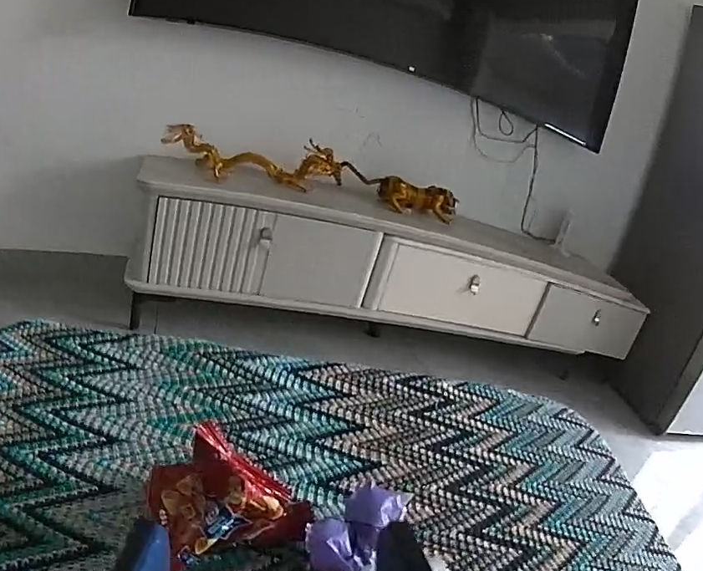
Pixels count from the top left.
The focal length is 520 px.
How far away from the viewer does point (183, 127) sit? 1.23 m.
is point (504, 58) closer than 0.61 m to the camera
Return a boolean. False
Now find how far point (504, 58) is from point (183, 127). 0.99 m.
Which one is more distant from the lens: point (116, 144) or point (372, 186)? Point (372, 186).
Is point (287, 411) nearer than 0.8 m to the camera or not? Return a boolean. True
